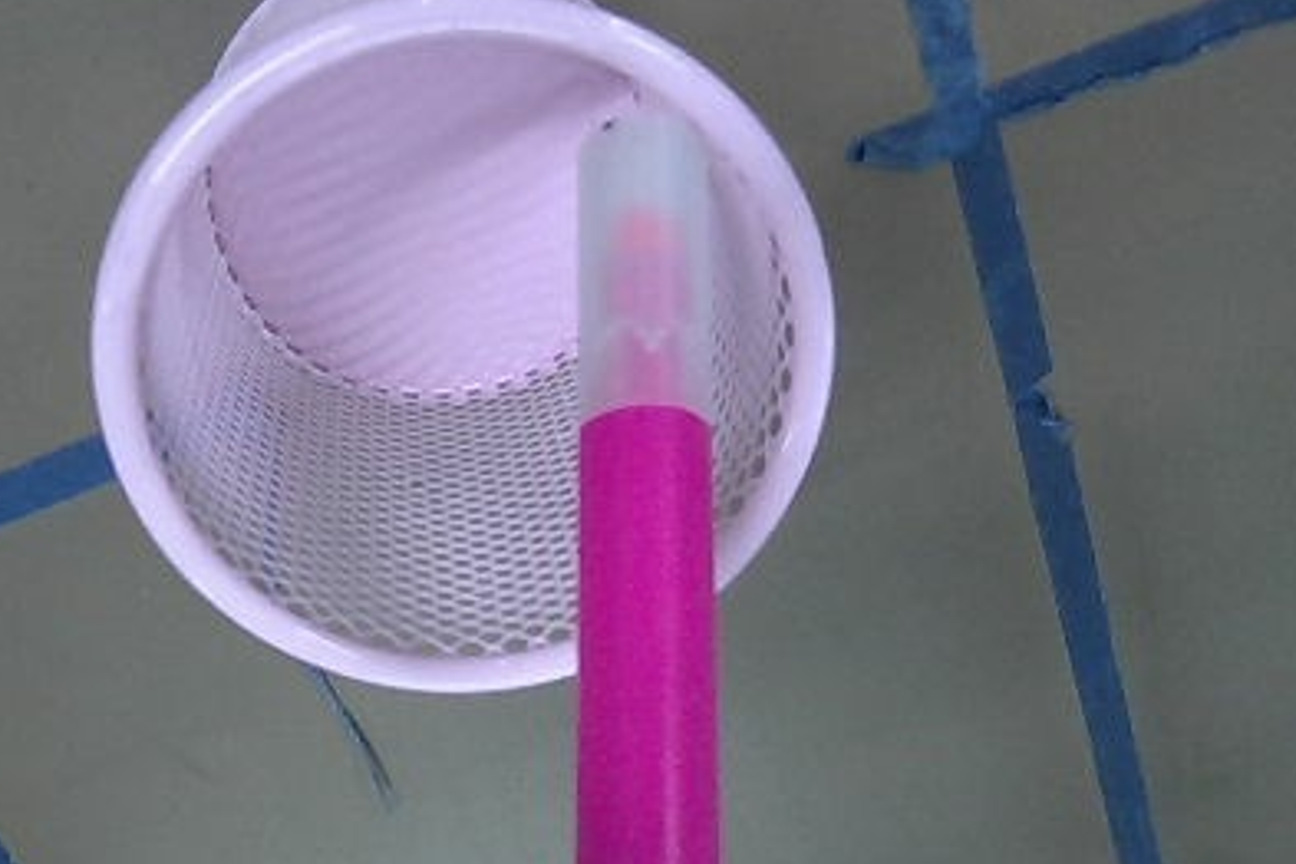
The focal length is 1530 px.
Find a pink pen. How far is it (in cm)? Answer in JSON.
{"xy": [648, 598], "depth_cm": 16.3}
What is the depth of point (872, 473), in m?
0.310
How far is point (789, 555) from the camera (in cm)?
31.7
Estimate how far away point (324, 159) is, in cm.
26.3
